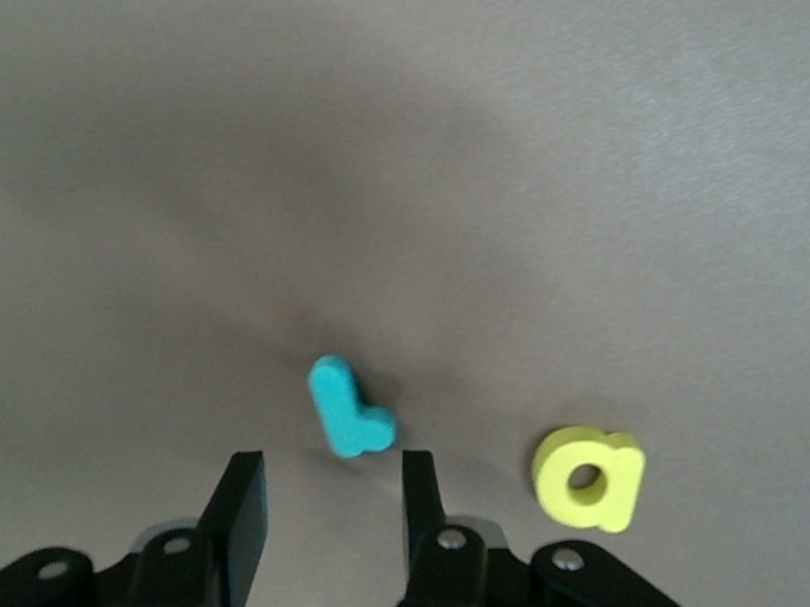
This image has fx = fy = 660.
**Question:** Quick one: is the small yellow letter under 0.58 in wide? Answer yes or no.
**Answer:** no

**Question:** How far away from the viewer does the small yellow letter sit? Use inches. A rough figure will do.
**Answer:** about 7 in

